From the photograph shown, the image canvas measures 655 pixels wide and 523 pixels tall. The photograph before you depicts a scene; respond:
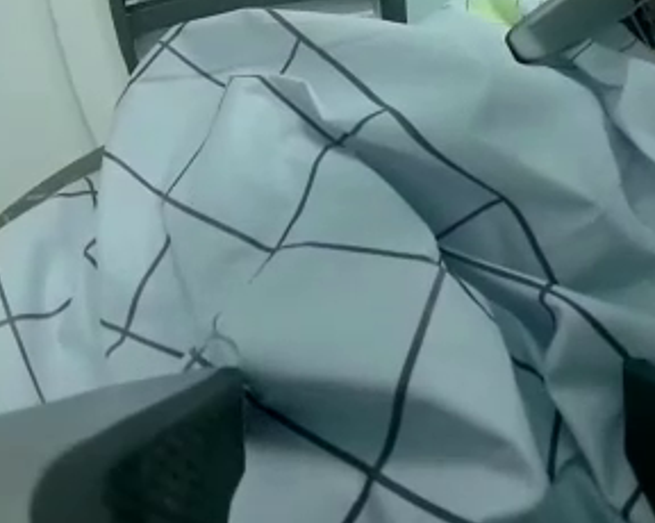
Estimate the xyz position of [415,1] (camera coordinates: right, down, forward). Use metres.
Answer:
(0.285, -1.018, 1.079)

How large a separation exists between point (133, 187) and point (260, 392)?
11.3 cm

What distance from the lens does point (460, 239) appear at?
0.356ft

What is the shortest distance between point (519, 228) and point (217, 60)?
17.0cm

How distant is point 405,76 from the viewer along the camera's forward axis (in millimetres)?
138

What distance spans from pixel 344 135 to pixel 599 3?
0.18m

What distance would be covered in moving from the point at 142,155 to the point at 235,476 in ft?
0.45

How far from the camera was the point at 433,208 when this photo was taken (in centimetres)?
11.0

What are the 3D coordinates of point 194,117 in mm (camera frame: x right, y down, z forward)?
(-69, -68, 165)

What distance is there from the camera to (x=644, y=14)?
114mm

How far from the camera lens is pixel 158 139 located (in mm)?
162

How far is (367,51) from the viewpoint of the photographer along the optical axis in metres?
0.14

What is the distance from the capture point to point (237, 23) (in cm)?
16.2

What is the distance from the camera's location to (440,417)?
0.255 ft

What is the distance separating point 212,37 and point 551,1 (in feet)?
0.67

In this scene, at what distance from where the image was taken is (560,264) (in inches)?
3.76

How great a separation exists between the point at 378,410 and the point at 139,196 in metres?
0.14

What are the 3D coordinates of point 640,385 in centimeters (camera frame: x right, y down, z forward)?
(7.6, 3.7, 6.4)
